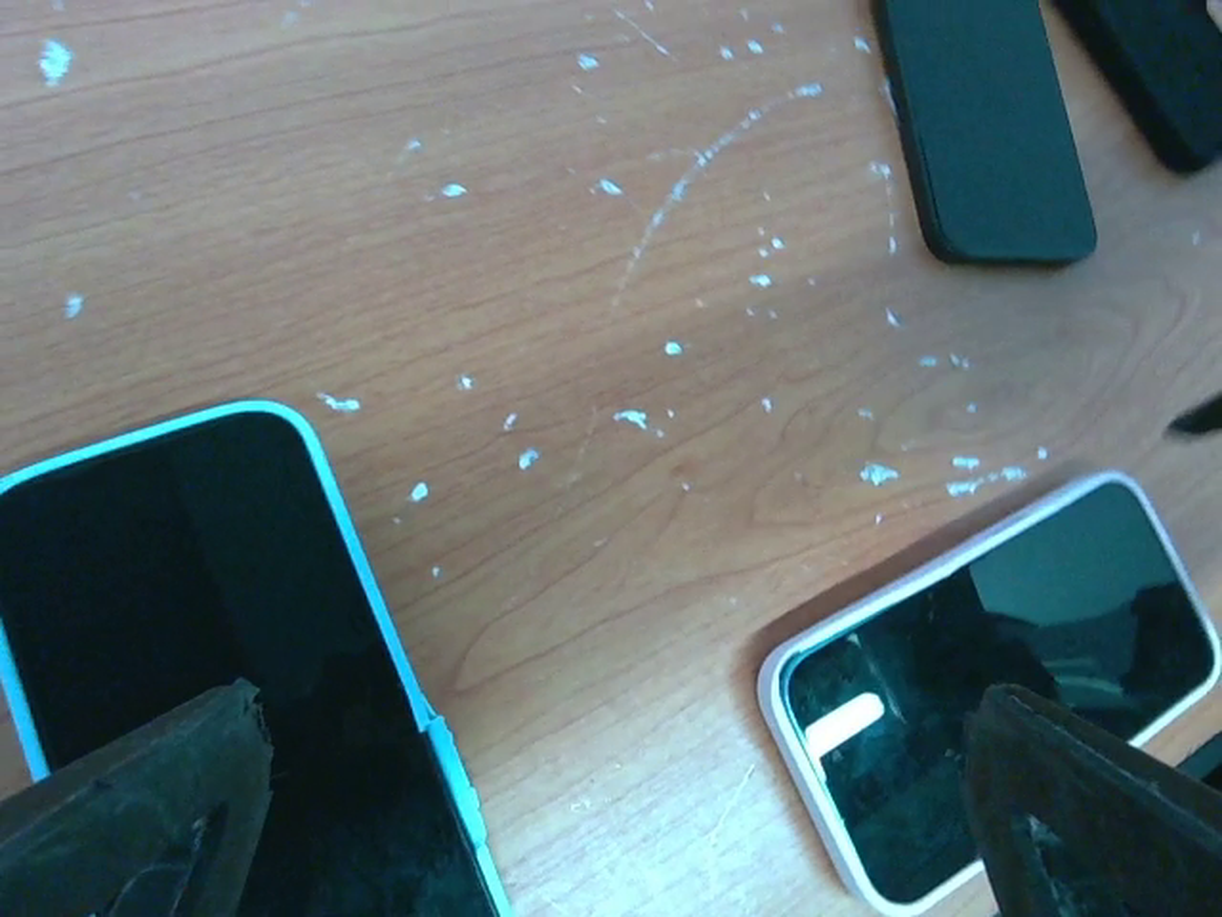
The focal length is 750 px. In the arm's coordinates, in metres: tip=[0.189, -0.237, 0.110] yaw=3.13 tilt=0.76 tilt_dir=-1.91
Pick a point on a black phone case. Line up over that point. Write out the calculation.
Black phone case: pixel (990, 153)
Going straight down, the gripper lands at: (499, 706)
Offset right in the picture ~ 0.170 m
Offset up in the picture ~ 0.189 m
Picture right, in the arm's axes = (cos(yaw), sin(yaw)) = (cos(3.13), sin(3.13)) = (-1.000, 0.012)
Picture up, in the arm's axes = (-sin(yaw), cos(yaw)) = (-0.012, -1.000)
Move = offset right * picture right + offset up * picture up = 0.170 * (-1.000, 0.012) + 0.189 * (-0.012, -1.000) = (-0.172, -0.187) m
Target = tip + move = (0.189, -0.237) + (-0.172, -0.187) = (0.017, -0.424) m
Distance to move = sqrt((-0.172)**2 + (-0.187)**2) = 0.254 m
Lined up before the move (within 0.02 m)? 0.254 >= 0.02, so no
